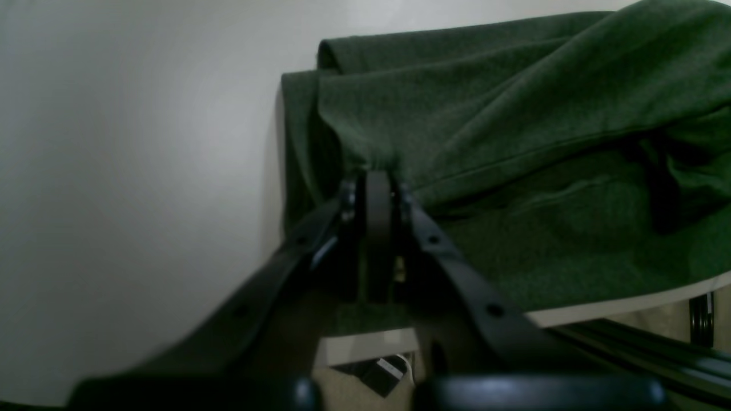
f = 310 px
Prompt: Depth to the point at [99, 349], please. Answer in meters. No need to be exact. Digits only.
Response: 0.16

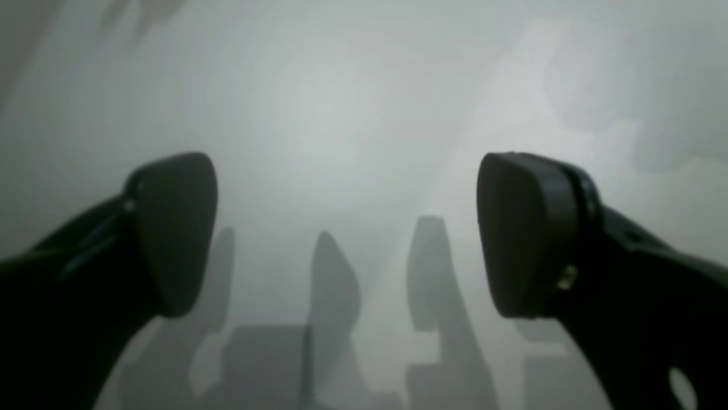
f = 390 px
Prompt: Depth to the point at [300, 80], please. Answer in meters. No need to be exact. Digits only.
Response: 0.19

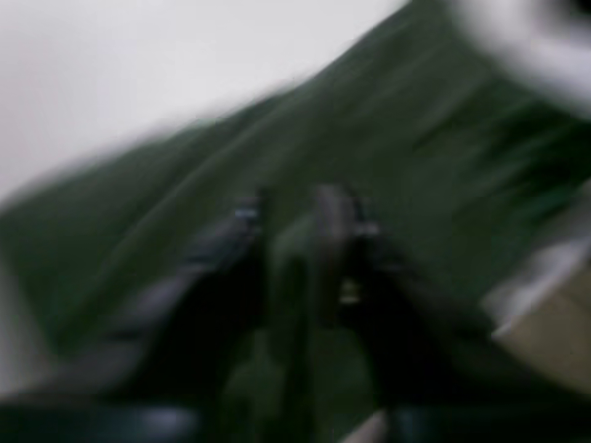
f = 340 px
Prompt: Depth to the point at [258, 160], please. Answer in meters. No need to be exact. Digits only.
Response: 0.19

